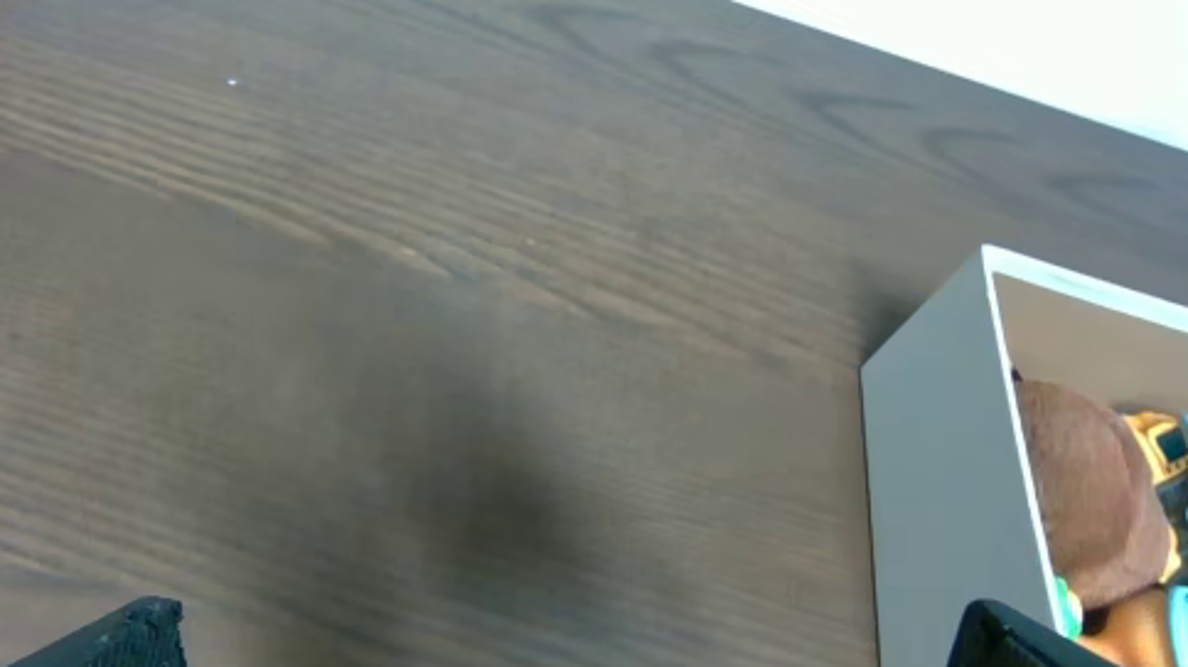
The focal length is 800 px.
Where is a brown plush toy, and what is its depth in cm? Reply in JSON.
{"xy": [1105, 523], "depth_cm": 30.2}
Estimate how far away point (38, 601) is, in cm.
27.6
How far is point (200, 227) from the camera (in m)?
0.378
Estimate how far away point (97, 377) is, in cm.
32.6
